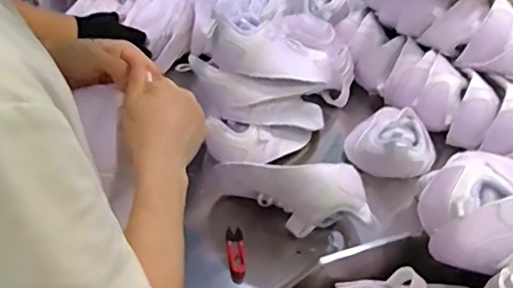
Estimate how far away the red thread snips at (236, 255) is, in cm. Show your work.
Edge pixels: (233, 228), (238, 284)
Physical span ≈ 7.5 cm
Span in pixels = √((238 - 233)² + (284 - 228)²) = 56 px
Focal length ≈ 540 px
Distance = focal length · physical span / span in pixels = 540 · 7.5 / 56 = 72.3 cm
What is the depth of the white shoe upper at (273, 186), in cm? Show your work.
Edge pixels: (193, 205), (370, 208)
Physical span ≈ 25.1 cm
Span in pixels = √((370 - 193)² + (208 - 205)²) = 177 px
Distance = focal length · physical span / span in pixels = 540 · 25.1 / 177 = 76.6 cm
